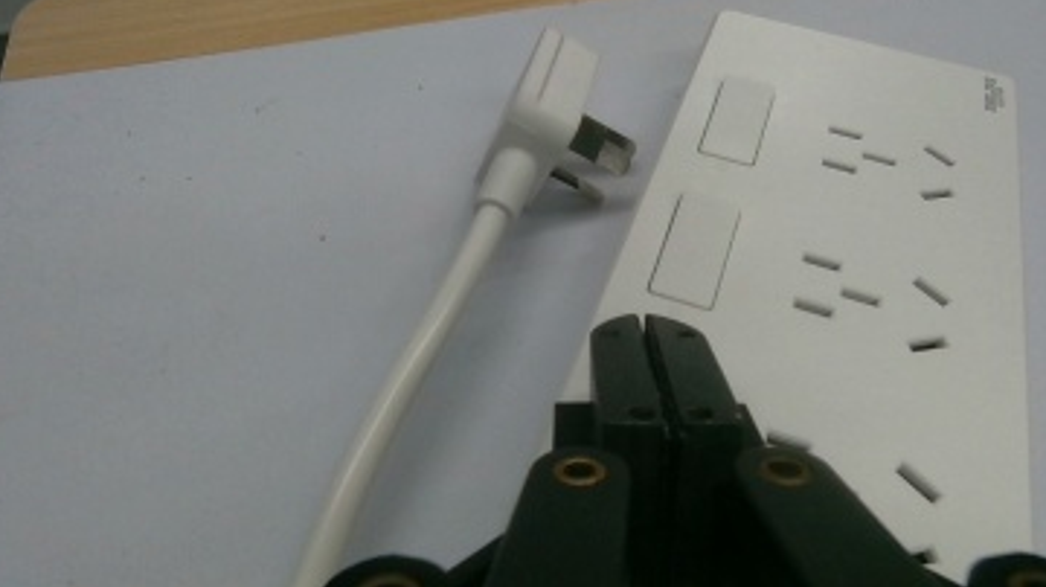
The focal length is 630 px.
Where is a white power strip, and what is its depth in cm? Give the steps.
Location: (826, 236)
Edge pixels: (645, 192), (1025, 347)
Size in pixels = sqrt((1025 - 645)^2 + (347 - 192)^2) = 410 px
Physical size: about 8.5 cm
Depth = focal length * physical size / size in pixels = 630 * 8.5 / 410 = 13.1 cm
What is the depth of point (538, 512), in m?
0.063
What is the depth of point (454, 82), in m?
0.202
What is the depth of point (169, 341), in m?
0.149
